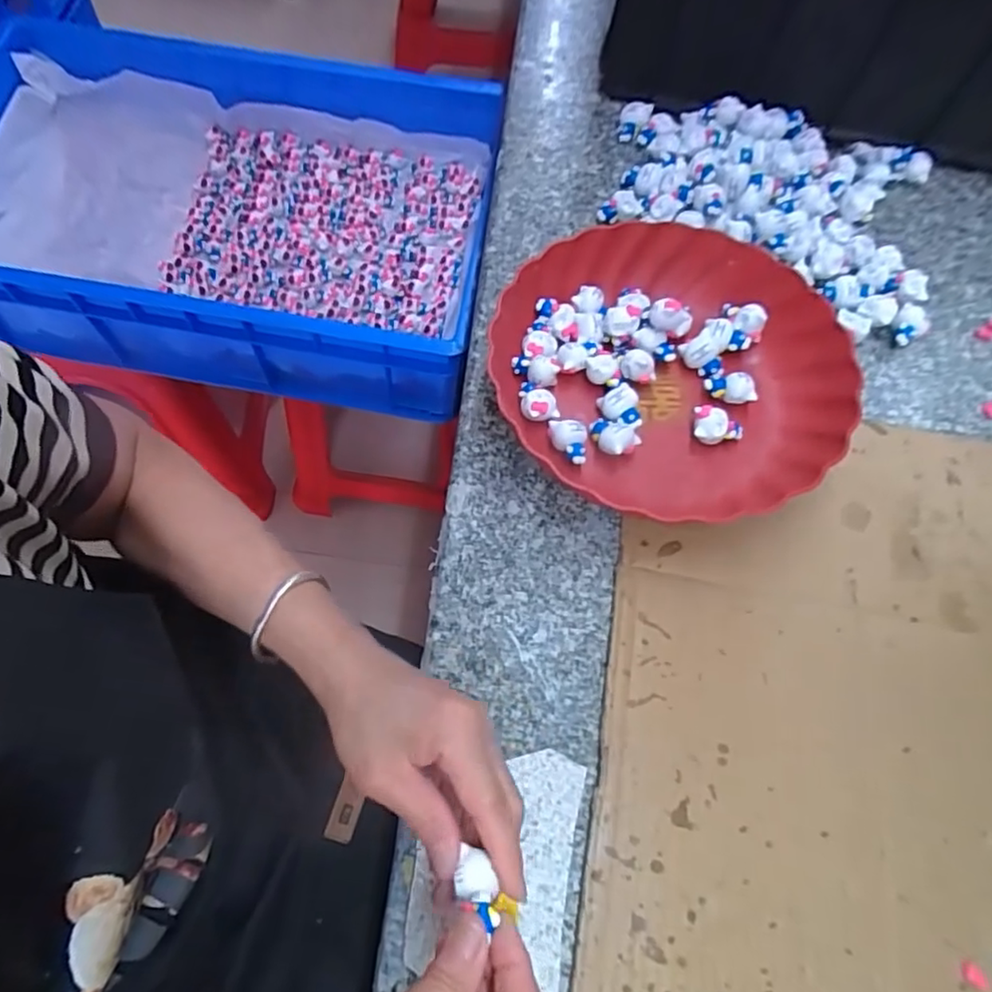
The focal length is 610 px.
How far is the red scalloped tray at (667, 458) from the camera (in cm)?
44.0
